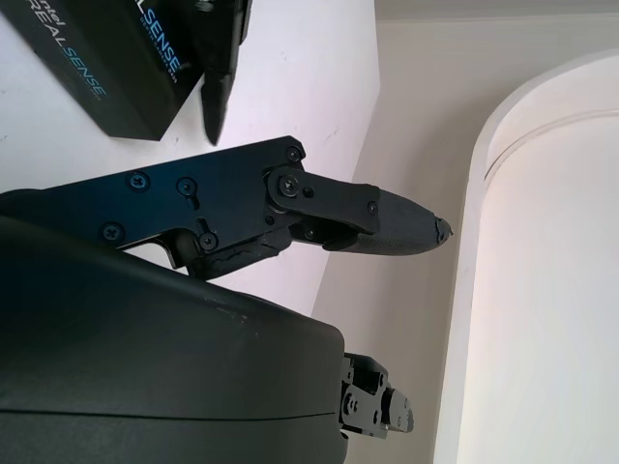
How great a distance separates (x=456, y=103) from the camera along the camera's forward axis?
3.883 feet

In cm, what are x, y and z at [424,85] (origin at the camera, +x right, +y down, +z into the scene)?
(34.6, -47.9, 123.1)

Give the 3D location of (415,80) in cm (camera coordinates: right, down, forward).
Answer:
(32.1, -50.0, 124.4)

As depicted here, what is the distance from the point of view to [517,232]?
37.84 inches

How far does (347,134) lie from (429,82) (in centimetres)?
61.2

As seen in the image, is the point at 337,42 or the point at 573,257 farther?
the point at 573,257

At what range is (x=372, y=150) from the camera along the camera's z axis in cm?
116.8

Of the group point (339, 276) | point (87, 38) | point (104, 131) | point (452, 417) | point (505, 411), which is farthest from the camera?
point (339, 276)

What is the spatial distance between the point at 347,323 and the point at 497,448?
1.315ft

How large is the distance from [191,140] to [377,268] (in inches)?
29.07

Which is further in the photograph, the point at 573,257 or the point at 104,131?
the point at 573,257

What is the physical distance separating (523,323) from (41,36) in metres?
0.940

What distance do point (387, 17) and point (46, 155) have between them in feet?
4.509

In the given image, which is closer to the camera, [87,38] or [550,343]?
[87,38]

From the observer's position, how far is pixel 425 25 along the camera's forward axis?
132.1cm

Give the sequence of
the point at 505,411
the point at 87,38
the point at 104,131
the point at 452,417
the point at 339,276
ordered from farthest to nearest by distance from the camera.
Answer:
the point at 339,276
the point at 505,411
the point at 452,417
the point at 104,131
the point at 87,38

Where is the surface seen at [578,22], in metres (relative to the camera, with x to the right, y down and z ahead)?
(0.816, -0.657, 1.177)

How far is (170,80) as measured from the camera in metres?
0.229

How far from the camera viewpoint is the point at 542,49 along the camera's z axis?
3.837 feet

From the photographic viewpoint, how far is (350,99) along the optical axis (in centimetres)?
75.3

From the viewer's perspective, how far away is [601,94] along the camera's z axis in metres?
0.976

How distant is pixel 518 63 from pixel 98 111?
4.267 ft

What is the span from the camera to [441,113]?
1.183m
